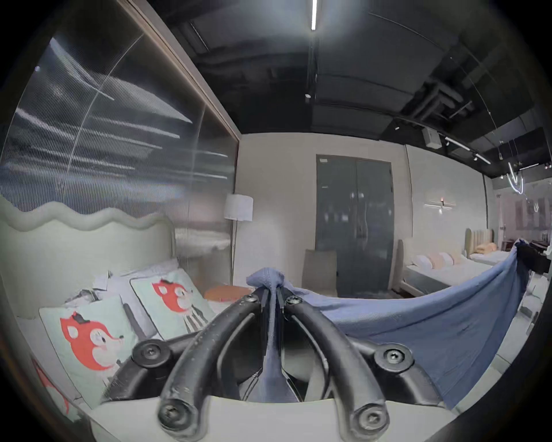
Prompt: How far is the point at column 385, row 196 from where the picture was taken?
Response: 8.0 ft

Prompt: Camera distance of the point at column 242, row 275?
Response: 8.5 ft

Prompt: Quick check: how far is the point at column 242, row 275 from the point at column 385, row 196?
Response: 9.3 ft

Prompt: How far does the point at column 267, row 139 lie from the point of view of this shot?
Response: 8.9 ft

